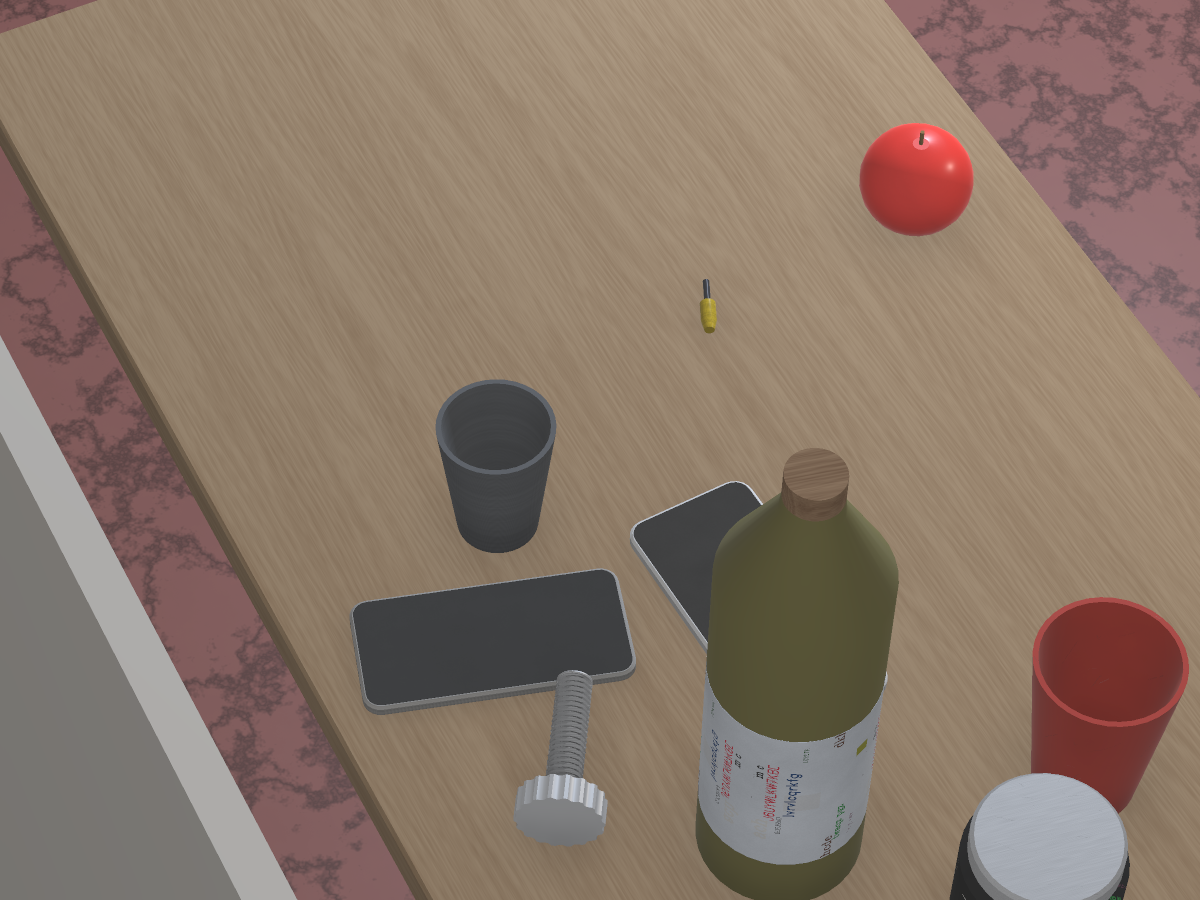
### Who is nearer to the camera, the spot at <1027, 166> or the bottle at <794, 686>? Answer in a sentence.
It looks like the bottle at <794, 686> is nearer.

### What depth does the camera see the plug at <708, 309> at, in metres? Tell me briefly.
1.97 m from the camera.

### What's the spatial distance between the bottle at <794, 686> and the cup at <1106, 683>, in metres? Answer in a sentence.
It comes to 0.26 m.

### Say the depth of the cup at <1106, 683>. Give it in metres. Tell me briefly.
1.77 m or so.

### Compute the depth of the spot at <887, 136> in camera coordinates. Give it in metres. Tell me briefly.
2.00 m or so.

